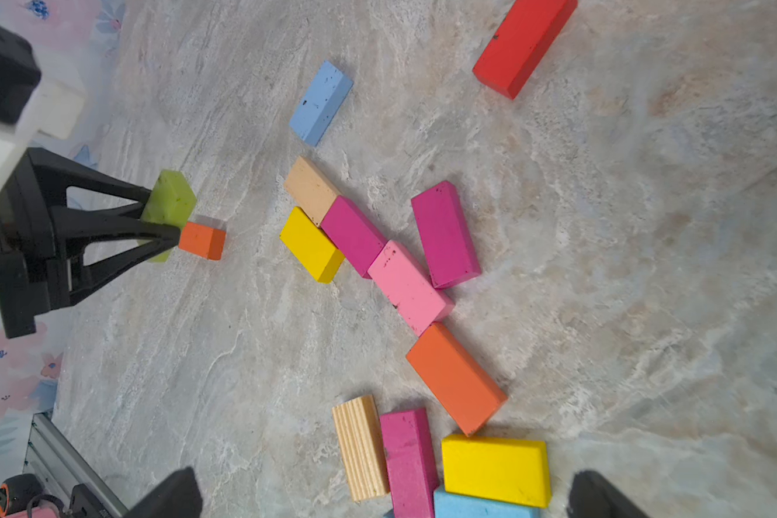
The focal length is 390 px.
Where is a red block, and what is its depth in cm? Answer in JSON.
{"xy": [542, 9], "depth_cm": 23.5}
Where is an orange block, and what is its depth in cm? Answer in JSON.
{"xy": [468, 394], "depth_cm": 23.2}
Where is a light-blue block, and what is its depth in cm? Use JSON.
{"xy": [332, 85], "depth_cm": 32.6}
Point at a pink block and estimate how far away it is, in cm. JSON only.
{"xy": [441, 221], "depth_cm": 25.6}
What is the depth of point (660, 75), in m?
0.212
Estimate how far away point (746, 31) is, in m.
0.195
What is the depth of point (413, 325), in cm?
25.9
